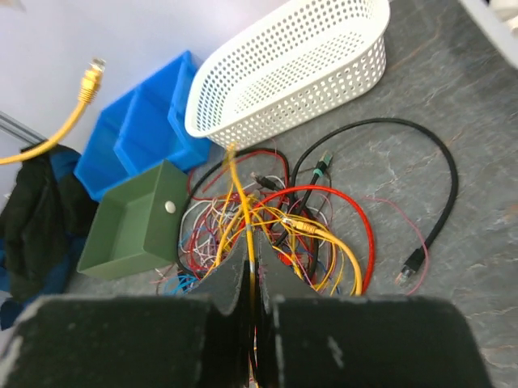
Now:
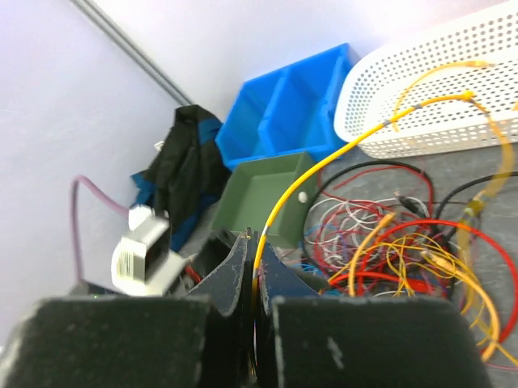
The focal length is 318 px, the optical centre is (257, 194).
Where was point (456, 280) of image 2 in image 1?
[319, 241]
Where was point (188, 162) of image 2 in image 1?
[43, 204]
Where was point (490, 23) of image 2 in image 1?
[301, 10]
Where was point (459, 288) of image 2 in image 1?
[323, 248]
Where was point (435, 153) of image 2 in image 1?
[285, 131]
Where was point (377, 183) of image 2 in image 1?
[241, 173]
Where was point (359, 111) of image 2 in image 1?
[213, 111]
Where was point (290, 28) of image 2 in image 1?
[128, 43]
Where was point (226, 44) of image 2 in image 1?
[66, 70]
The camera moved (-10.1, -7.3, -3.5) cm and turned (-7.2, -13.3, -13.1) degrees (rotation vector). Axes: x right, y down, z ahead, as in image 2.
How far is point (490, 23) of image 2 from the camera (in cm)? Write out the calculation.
Same point in image 1: (301, 10)
Lens distortion: small
With the camera's turn undone = (301, 10) rotated by (7.2, 13.3, 13.1) degrees = (442, -39)
Parallax in y = -39 - 23 = -62 px
Pixels from centre = -39 - 194 = -233 px
Depth = (focal length × move down - pixels from centre × move ahead) / parallax = (318 × (-7.3) - (-233) × (-3.5)) / (-62) = (-2321.4 - 815.5) / (-62) = -3136.9 / (-62) = 50.6 cm
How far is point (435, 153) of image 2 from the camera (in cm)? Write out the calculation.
Same point in image 1: (285, 131)
Lens distortion: small
With the camera's turn undone = (285, 131) rotated by (7.2, 13.3, 13.1) degrees = (384, 101)
Parallax in y = 101 - 153 = -52 px
Pixels from centre = 101 - 194 = -93 px
Depth = (focal length × move down - pixels from centre × move ahead) / parallax = (318 × (-7.3) - (-93) × (-3.5)) / (-52) = (-2321.4 - 325.5) / (-52) = -2646.9 / (-52) = 50.9 cm
